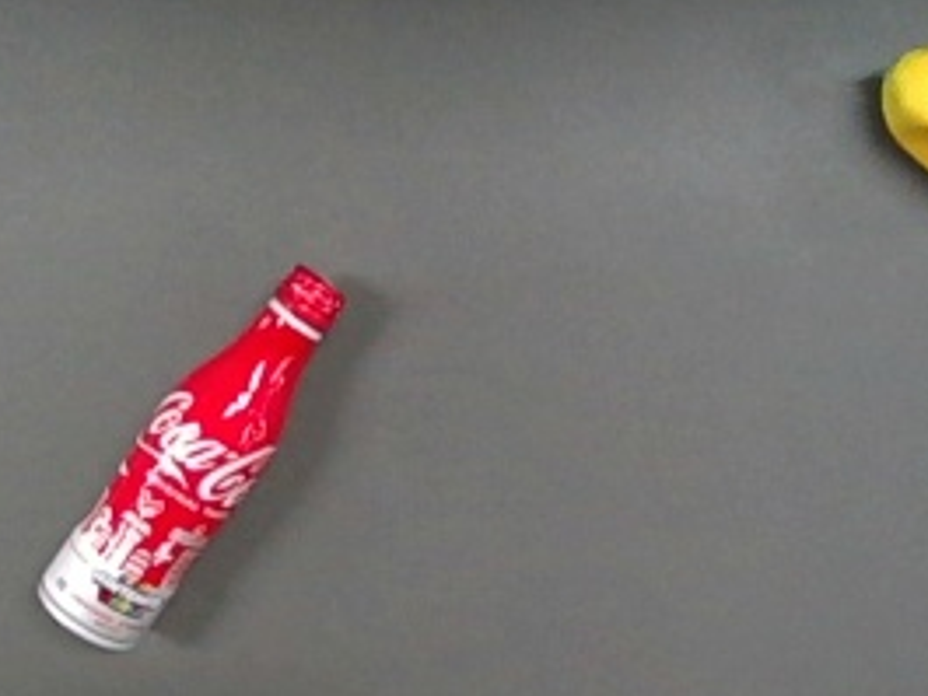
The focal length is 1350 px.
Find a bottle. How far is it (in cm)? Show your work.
Pixel: (201, 452)
Endpoints: (75, 635), (321, 277)
Apparent size = √((321 − 75)² + (635 − 277)²) = 434 px
Physical size ≈ 19.1 cm
Distance = focal length × physical size / apparent size = 1350 × 19.1 / 434 = 59.4 cm
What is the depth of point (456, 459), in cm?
61.8
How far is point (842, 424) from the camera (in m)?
0.603
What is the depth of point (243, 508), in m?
0.628
